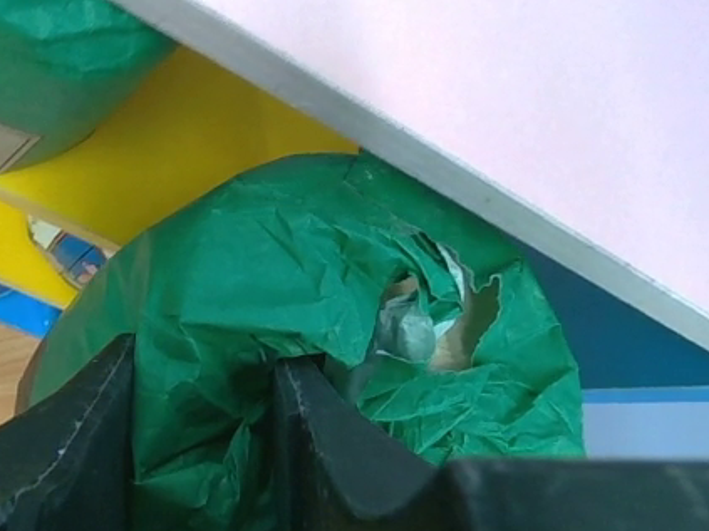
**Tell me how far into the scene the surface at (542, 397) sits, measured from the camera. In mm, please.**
154 mm

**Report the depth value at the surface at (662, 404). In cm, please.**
23.5 cm

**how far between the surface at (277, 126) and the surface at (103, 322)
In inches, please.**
5.7 in

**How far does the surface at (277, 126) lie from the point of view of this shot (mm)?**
269 mm

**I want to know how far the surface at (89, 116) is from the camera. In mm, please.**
168 mm

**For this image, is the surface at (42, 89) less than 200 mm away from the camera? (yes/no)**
yes

